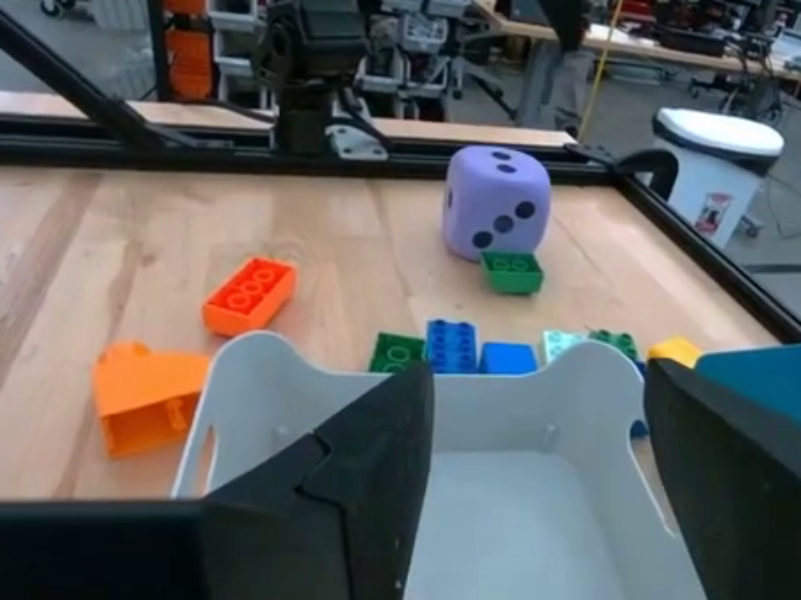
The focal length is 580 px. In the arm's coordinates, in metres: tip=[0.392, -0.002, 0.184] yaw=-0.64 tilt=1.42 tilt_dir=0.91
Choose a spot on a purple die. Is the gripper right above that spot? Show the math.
Purple die: pixel (497, 200)
Spot straight below the gripper: below the picture
Error right in the picture ~ 0.014 m
Error up in the picture ~ 0.352 m
Picture right, in the arm's axes = (cos(yaw), sin(yaw)) = (cos(-0.64), sin(-0.64)) = (0.802, -0.597)
Picture up, in the arm's axes = (-sin(yaw), cos(yaw)) = (0.597, 0.802)
Move = error right * picture right + error up * picture up = 0.014 * (0.802, -0.597) + 0.352 * (0.597, 0.802) = (0.221, 0.274) m
New position = tip + move = (0.392, -0.002) + (0.221, 0.274) = (0.613, 0.272) m
Length of the move = sqrt(0.221**2 + 0.274**2) = 0.352 m
Lined up (within 0.02 m)? 0.352 >= 0.02, so no
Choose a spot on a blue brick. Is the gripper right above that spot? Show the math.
Blue brick: pixel (508, 358)
Spot straight below the gripper: below the picture
Error right in the picture ~ 0.024 m
Error up in the picture ~ 0.195 m
Picture right, in the arm's axes = (cos(yaw), sin(yaw)) = (cos(-0.64), sin(-0.64)) = (0.802, -0.597)
Picture up, in the arm's axes = (-sin(yaw), cos(yaw)) = (0.597, 0.802)
Move = error right * picture right + error up * picture up = 0.024 * (0.802, -0.597) + 0.195 * (0.597, 0.802) = (0.136, 0.142) m
New position = tip + move = (0.392, -0.002) + (0.136, 0.142) = (0.528, 0.140) m
Length of the move = sqrt(0.136**2 + 0.142**2) = 0.197 m
Lined up (within 0.02 m)? 0.197 >= 0.02, so no
